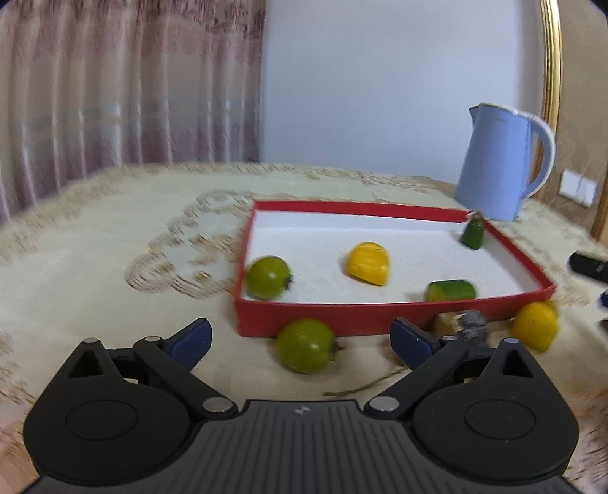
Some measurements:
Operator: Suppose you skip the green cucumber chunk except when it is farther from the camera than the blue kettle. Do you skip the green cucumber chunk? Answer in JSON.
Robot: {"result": "yes"}
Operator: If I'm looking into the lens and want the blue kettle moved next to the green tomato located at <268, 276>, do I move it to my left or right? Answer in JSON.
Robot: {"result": "right"}
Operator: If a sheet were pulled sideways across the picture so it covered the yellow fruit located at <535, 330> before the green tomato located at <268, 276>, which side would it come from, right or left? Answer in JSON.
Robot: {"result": "right"}
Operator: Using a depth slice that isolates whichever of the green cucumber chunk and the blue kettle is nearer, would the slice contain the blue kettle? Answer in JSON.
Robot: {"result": "no"}
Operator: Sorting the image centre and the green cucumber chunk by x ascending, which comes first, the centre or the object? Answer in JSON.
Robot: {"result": "the centre"}
